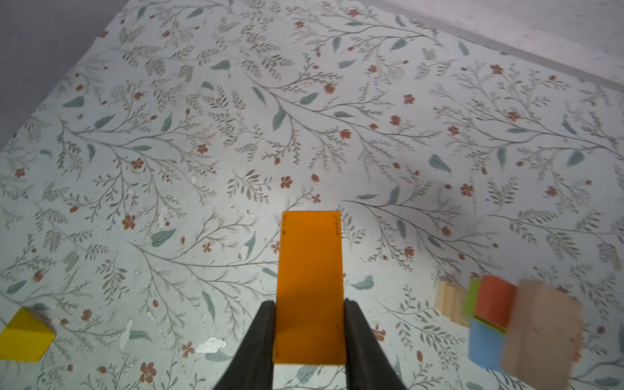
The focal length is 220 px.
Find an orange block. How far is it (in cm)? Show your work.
Location: (308, 342)
Opposite edges: (277, 287), (342, 287)
Size in the image = 342 - 277 = 65 px
Physical size ≈ 2.7 cm
Distance from the camera = focal length · physical size / size in the image = 220 · 2.7 / 65 = 9.1 cm
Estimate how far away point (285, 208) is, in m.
0.281
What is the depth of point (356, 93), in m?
0.324
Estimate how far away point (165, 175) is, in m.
0.296
